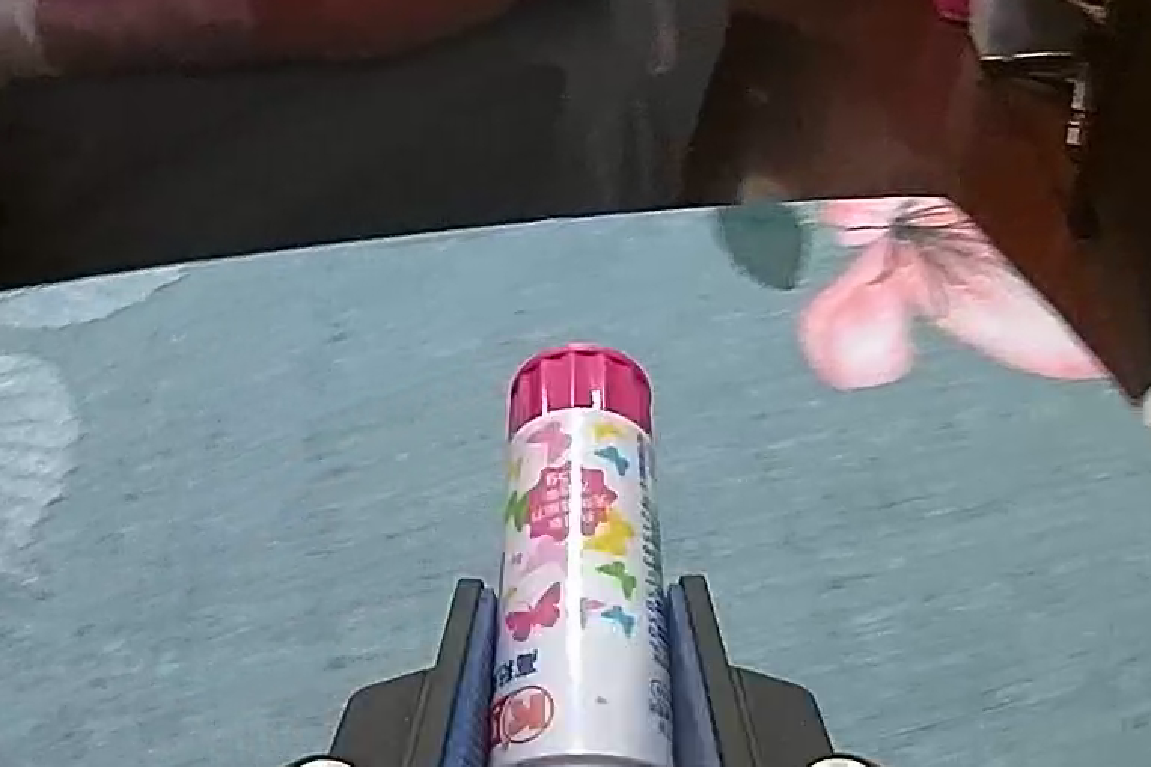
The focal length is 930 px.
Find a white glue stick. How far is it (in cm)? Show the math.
Location: (579, 647)
Endpoints: (497, 639), (666, 639)
Size in pixels = 666 - 497 = 169 px
Actual size: about 2.0 cm
Distance = focal length * actual size / size in pixels = 930 * 2.0 / 169 = 11.0 cm
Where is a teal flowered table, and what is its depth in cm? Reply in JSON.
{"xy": [229, 479], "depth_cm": 30.3}
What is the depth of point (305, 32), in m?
0.575
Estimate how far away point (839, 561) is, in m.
0.277
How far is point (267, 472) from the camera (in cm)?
30.8
